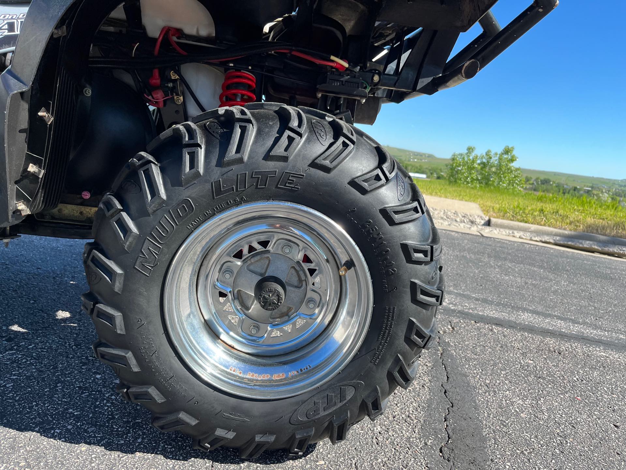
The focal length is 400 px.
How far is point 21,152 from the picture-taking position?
60.9 inches

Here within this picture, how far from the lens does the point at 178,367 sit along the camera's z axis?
152cm

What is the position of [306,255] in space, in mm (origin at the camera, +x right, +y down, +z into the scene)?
(-28, 91, 1763)

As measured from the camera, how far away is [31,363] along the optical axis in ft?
6.81

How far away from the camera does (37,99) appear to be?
1556 millimetres

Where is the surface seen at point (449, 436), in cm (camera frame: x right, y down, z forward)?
(63, 93, 186)

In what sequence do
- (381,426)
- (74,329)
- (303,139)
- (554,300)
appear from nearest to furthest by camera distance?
(303,139) → (381,426) → (74,329) → (554,300)

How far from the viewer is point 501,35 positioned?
2049mm

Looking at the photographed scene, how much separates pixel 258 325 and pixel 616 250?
735 centimetres

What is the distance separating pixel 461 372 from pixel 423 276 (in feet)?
3.96

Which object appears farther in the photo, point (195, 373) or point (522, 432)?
point (522, 432)

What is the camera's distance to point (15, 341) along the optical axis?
2.25m

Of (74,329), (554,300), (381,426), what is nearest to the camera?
(381,426)

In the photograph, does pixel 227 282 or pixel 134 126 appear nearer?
pixel 227 282

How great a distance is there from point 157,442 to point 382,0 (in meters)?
2.09

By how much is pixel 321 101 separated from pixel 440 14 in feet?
2.42

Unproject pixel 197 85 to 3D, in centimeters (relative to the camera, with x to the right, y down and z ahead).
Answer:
(-64, -83, 222)

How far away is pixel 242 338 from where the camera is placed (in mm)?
1736

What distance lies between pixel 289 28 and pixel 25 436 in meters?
2.27

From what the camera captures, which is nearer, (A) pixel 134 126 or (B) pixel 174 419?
(B) pixel 174 419

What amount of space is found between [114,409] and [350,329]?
44.1 inches

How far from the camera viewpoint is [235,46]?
196 centimetres

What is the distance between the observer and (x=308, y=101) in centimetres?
241
